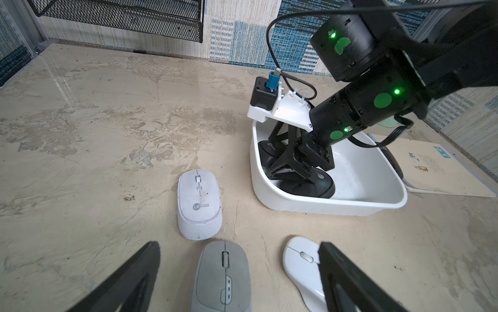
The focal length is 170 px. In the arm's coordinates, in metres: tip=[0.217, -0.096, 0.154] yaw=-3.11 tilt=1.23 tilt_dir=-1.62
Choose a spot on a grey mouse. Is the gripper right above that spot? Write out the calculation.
Grey mouse: pixel (222, 276)
Where the gripper would land: (218, 284)
Error right in the picture ≈ 0.003 m
Error up in the picture ≈ 0.007 m
Picture right, in the arm's axes = (cos(yaw), sin(yaw)) = (cos(-3.11), sin(-3.11)) = (-1.000, -0.032)
Picture up, in the arm's axes = (-sin(yaw), cos(yaw)) = (0.032, -1.000)
Move = error right × picture right + error up × picture up = 0.003 × (-1.000, -0.032) + 0.007 × (0.032, -1.000) = (-0.003, -0.007) m
Target = tip + move = (0.217, -0.096) + (-0.003, -0.007) = (0.214, -0.103) m
Distance to move = √((-0.003)² + (-0.007)²) = 0.008 m
Lined up (within 0.02 m)? 0.008 < 0.02, so yes
